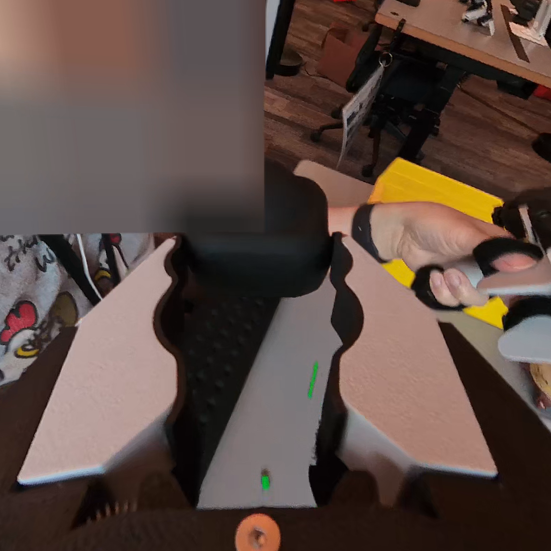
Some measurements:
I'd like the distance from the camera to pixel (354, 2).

461.6 cm.

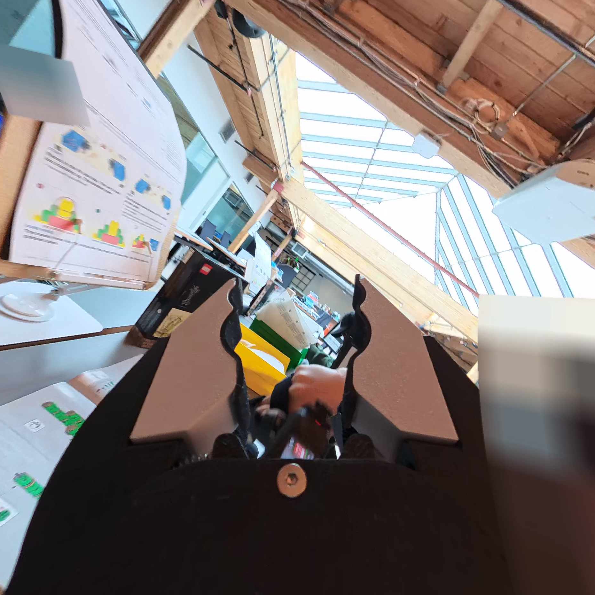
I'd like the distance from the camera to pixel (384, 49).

234.0 cm.

